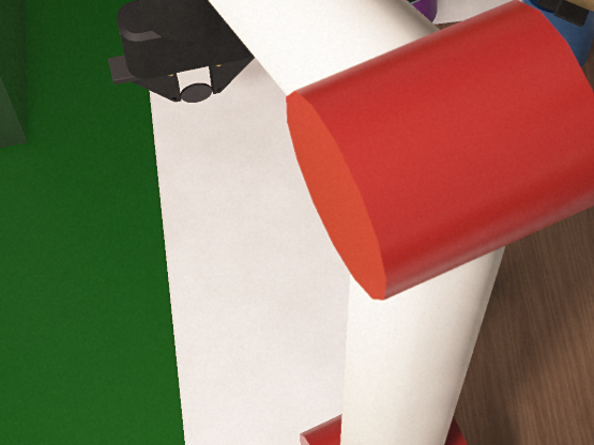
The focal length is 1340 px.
Find the distance between the coin at (196, 92) and the camera. Answer in centimeters.

98.5 centimeters.

Going by depth from the camera, is the spot at (481, 342) the nearer one relative to the spot at (480, 273)?

No.

Q: distance between the coin at (196, 92) and the spot at (570, 74), in centimeters?

56.3 centimeters.

From this vantage point, how far off is the spot at (395, 234), in centimeters?

43.9 centimeters.

What's the distance from my viewpoint to the spot at (570, 74), in centimeters?

44.9 centimeters.

How far apart are the spot at (480, 273) and the spot at (303, 165) in real space, point to point, in centimeters?

8.2 centimeters.

How far is the spot at (303, 165) from me, looking through this camera, in centimeters?

50.1 centimeters.

Next: the spot at (200, 166) or the spot at (580, 18), which is closer to the camera?

The spot at (580, 18).

